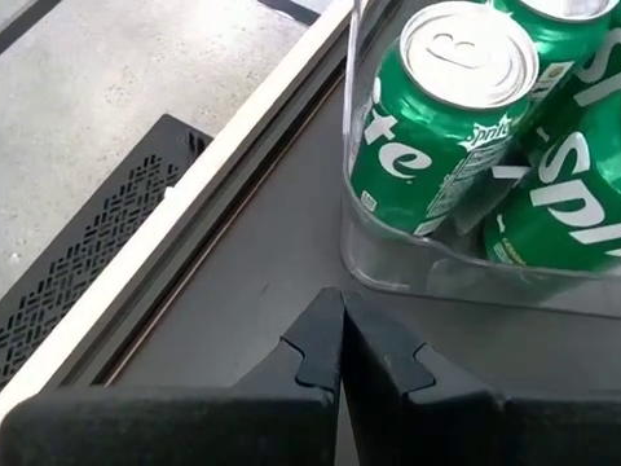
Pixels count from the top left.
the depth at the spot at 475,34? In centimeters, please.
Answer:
16.8
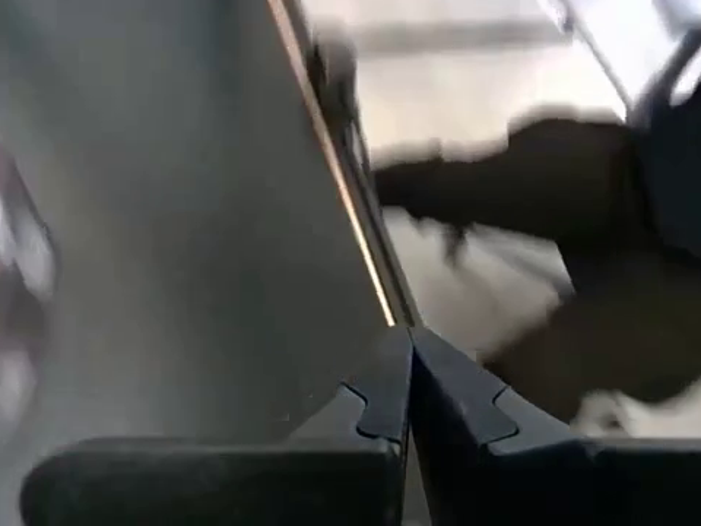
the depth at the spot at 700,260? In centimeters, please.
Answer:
49.2
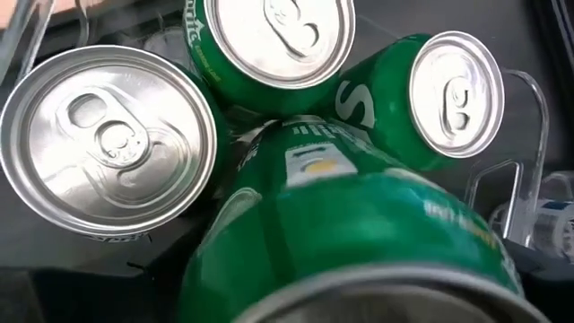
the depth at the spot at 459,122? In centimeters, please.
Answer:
13.0
